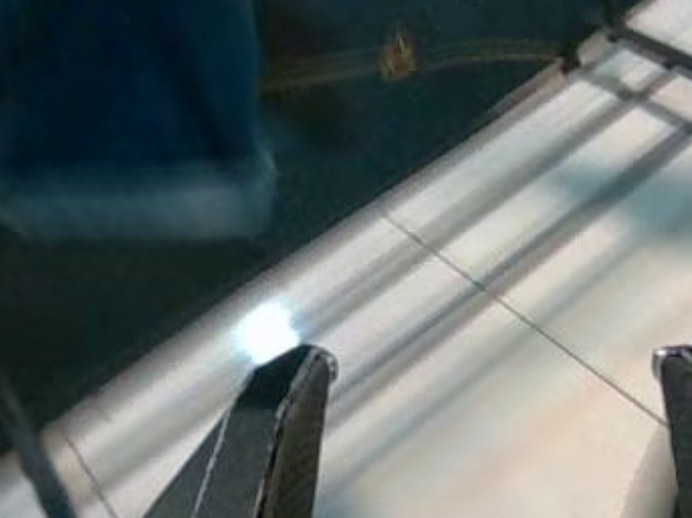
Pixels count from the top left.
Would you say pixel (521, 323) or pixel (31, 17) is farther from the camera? Pixel (521, 323).
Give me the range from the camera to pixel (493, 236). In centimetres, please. 111.1 centimetres.
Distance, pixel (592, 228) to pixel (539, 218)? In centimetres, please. 7.4 centimetres.
